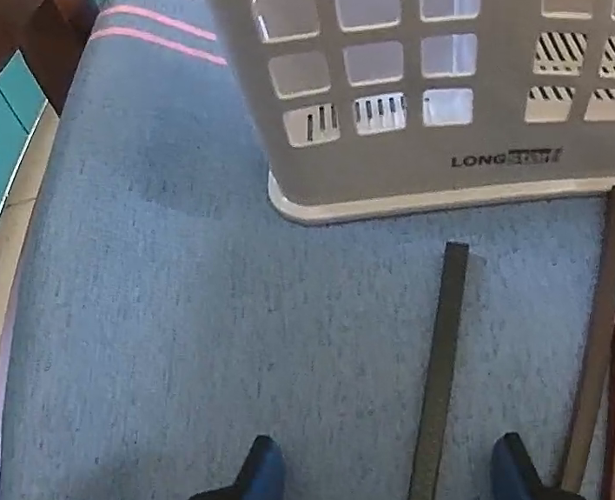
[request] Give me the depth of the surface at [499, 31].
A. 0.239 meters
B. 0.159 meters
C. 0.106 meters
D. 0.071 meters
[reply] C.
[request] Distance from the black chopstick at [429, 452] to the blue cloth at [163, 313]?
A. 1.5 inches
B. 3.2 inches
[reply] B.
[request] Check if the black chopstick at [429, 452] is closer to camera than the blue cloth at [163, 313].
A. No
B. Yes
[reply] B.
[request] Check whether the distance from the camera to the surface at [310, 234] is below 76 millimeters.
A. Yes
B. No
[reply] B.
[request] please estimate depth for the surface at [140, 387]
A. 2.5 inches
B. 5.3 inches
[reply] B.
